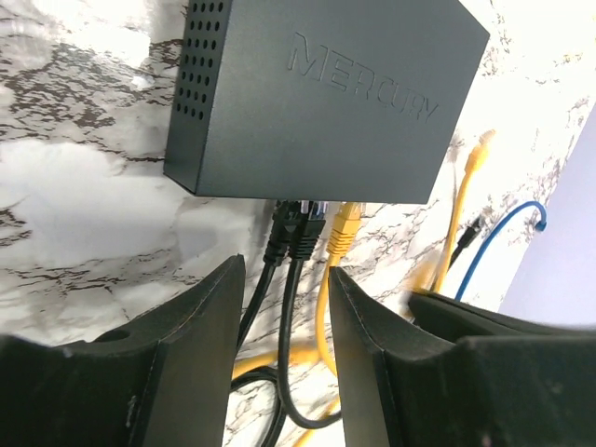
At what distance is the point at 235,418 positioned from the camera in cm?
22.2

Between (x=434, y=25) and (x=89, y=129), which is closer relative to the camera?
(x=89, y=129)

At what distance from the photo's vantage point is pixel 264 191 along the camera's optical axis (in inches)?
5.15

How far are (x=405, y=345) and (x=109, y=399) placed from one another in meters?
0.049

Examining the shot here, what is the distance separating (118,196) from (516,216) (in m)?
0.495

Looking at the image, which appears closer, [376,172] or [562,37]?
[376,172]

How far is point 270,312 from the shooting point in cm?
20.3

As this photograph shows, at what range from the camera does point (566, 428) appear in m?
0.029

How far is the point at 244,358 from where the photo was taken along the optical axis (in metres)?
0.204

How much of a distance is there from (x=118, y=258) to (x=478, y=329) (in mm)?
188

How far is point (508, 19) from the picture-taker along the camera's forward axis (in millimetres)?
255

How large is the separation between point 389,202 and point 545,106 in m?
0.307

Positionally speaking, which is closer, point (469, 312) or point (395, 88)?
point (395, 88)

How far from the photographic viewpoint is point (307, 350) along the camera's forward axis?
24.4cm

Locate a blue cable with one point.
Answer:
[489, 239]

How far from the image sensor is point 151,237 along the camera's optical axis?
13.6 centimetres

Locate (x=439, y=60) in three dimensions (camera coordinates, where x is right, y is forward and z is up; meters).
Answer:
(0.066, 0.172, 0.080)

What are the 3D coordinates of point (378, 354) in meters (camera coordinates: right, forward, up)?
(0.013, 0.060, -0.021)
